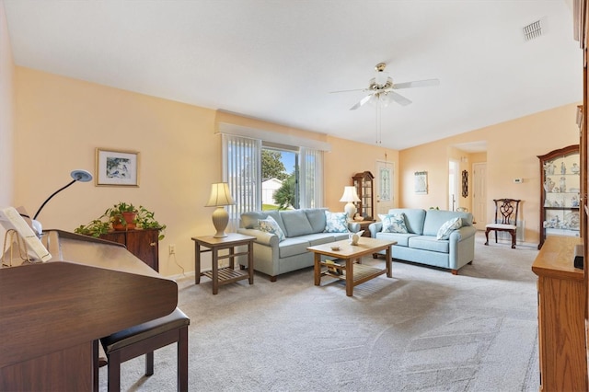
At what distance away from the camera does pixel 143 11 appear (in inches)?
87.1

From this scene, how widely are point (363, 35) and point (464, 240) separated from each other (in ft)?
10.4

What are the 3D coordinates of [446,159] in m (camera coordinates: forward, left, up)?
(7.29, -3.94, 0.94)

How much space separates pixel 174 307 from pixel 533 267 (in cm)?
162

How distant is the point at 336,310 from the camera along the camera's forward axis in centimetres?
280

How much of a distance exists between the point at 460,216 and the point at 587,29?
156 inches

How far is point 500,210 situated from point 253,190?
5.70 meters

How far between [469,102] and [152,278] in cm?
563

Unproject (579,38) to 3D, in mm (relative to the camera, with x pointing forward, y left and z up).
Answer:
(1560, -1578, 874)

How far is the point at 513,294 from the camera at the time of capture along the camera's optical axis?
10.3 ft

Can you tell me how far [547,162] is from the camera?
5789 mm

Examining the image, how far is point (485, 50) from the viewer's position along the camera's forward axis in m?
3.28

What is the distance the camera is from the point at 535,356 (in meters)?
1.98

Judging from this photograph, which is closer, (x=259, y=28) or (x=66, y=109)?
(x=259, y=28)

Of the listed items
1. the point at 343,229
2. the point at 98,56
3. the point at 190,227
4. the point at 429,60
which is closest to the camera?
the point at 98,56

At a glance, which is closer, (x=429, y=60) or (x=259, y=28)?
(x=259, y=28)

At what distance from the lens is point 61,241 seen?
156cm

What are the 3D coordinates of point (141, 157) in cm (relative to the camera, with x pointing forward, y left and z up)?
(353, 192, 48)

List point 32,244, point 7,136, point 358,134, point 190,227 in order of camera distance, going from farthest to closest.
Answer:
point 358,134, point 190,227, point 7,136, point 32,244

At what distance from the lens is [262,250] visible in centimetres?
383

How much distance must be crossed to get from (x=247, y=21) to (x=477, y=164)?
8.52m

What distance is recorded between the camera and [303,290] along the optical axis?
11.1 ft
